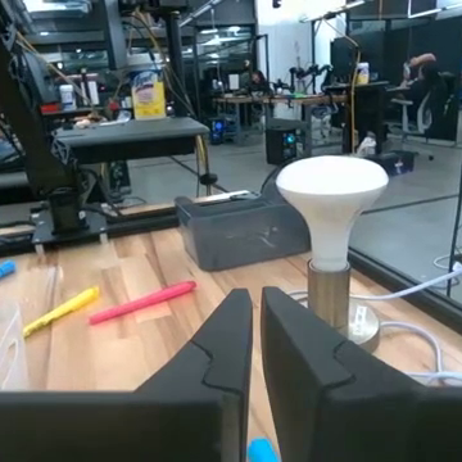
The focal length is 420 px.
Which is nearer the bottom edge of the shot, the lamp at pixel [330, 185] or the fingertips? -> the fingertips
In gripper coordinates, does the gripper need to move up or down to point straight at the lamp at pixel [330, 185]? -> down
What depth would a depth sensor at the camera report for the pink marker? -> around 0.526 meters
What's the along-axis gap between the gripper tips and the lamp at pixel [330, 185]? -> around 0.232 meters
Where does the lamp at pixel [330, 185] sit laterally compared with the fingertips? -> right by 0.081 meters
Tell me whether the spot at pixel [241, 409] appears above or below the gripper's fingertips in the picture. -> below
